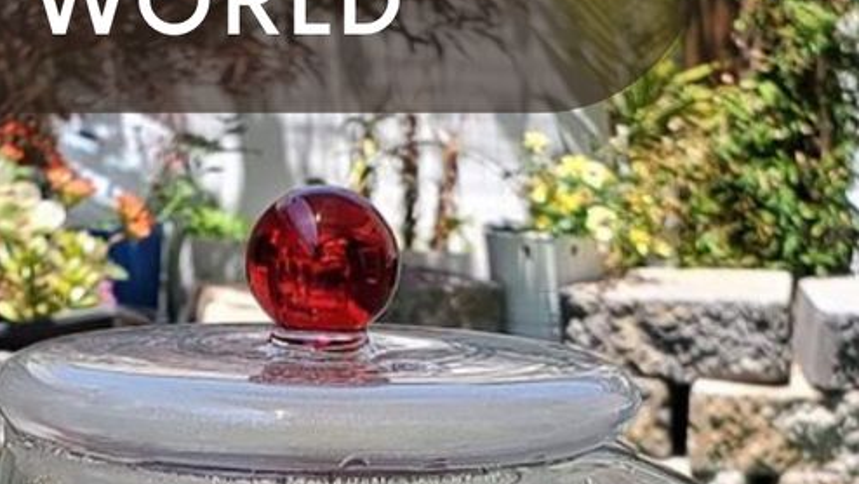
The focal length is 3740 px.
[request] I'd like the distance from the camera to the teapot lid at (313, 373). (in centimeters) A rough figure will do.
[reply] About 52 cm.
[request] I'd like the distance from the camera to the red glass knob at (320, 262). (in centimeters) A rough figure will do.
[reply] About 55 cm.
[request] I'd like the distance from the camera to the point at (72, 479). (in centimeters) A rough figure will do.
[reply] About 53 cm.
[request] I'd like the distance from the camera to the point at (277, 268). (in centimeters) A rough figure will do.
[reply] About 55 cm.
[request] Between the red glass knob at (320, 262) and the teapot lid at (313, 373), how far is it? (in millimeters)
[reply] Close to 29 mm.
